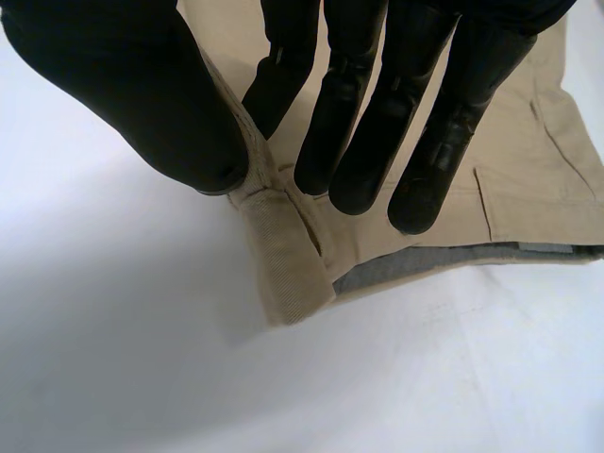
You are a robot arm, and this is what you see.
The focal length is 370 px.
**Tell me the distance from the viewpoint to the spot at x=248, y=435. Measure in centimetres. Number only.**
16.5

**Quick one: depth of the spot at x=571, y=19, in centimetres? Number only.**
51.6

**Is the spot at x=581, y=259 out past 70 centimeters from the camera?**
no

